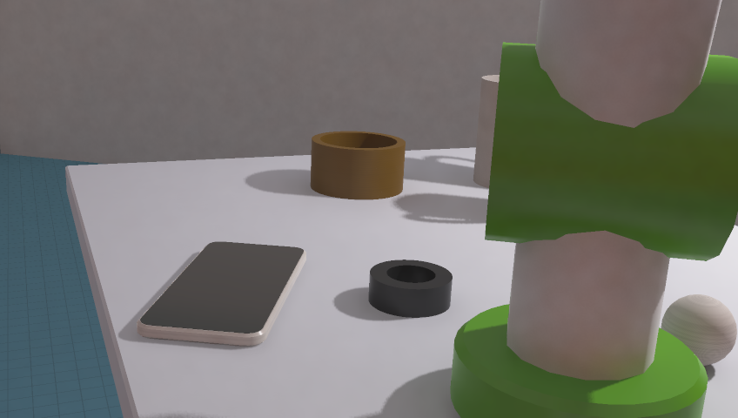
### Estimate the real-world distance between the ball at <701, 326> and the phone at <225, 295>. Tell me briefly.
roughly 278 millimetres

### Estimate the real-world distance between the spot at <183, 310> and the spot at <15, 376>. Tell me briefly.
roughly 1808 millimetres

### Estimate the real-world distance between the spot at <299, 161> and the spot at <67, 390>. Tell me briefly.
roughly 1385 millimetres

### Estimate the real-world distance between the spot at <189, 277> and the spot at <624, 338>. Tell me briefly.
roughly 289 millimetres

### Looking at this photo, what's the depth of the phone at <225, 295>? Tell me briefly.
About 504 millimetres from the camera.

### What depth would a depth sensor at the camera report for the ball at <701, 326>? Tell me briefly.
439 millimetres.

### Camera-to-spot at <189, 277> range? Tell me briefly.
About 530 millimetres.

